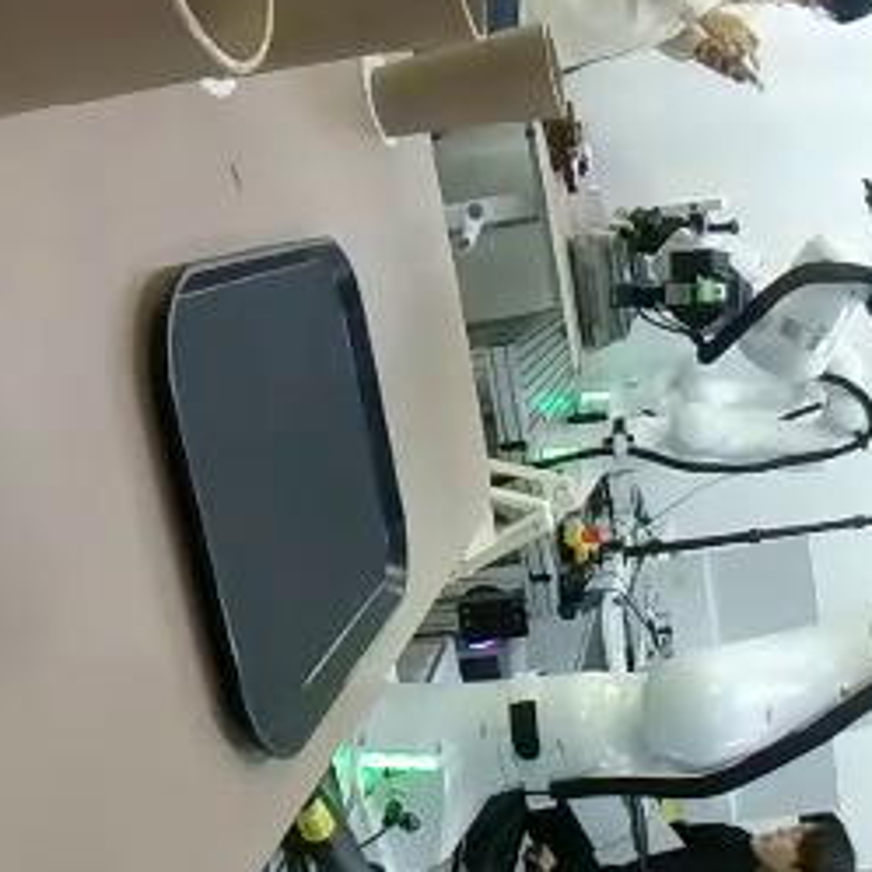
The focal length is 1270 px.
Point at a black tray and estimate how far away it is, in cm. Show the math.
Pixel: (267, 376)
Endpoints: (240, 258), (329, 705)
Size in pixels = √((329 − 240)² + (705 − 258)²) = 456 px
True size ≈ 25.9 cm
Depth = focal length × true size ÷ size in pixels = 1270 × 25.9 ÷ 456 = 72.1 cm
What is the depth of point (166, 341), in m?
0.58
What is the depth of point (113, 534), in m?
0.54
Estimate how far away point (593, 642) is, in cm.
282.2
